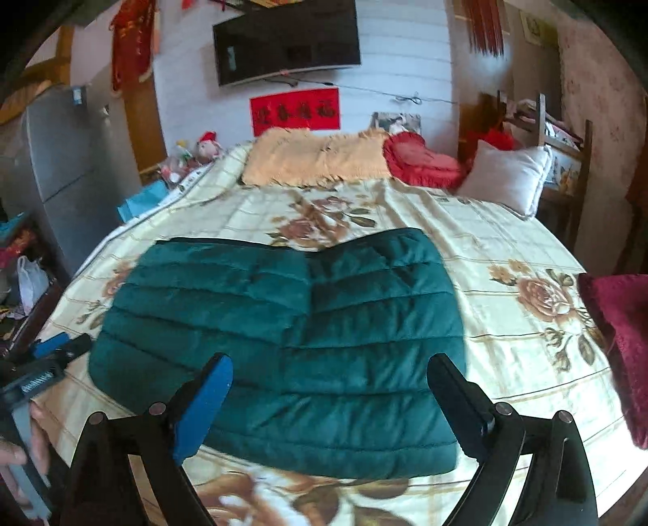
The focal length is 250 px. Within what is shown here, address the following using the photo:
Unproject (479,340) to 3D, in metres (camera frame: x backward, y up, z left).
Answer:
(-0.292, -0.073, -0.210)

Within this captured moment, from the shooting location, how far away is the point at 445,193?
88.1 cm

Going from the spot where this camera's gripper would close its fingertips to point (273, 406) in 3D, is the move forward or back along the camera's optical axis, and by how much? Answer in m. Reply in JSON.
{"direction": "forward", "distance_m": 0.054}

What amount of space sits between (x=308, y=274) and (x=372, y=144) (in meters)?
1.02

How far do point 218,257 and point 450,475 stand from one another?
355mm

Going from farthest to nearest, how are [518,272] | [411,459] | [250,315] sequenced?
1. [518,272]
2. [250,315]
3. [411,459]

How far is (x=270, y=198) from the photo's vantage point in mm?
752

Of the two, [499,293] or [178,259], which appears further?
[499,293]

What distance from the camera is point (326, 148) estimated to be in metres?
1.01

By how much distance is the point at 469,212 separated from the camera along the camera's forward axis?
0.61 meters

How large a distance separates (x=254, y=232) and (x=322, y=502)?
0.55 m

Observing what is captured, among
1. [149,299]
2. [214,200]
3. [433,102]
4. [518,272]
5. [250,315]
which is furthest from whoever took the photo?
[433,102]

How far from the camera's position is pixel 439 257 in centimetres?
26.9

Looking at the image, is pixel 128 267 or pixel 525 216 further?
pixel 525 216

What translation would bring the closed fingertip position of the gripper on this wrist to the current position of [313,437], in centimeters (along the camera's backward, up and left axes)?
(-4.2, -8.2, 1.2)

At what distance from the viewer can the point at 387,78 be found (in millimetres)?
904

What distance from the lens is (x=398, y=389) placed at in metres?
0.18

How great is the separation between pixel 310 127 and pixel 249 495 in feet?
4.77

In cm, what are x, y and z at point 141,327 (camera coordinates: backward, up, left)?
(-22.9, -4.6, 21.5)

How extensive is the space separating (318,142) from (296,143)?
0.342 feet

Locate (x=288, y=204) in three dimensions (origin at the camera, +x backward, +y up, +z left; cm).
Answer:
(-68.9, 23.9, 11.0)

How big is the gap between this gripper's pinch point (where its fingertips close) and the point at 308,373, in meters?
0.08

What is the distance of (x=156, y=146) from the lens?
1199mm

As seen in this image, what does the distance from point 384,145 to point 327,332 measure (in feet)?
3.73

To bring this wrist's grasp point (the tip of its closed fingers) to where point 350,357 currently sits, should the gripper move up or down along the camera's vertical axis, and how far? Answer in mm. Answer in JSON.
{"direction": "down", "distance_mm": 22}

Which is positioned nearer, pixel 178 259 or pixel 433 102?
pixel 178 259

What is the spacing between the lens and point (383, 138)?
3.544 feet
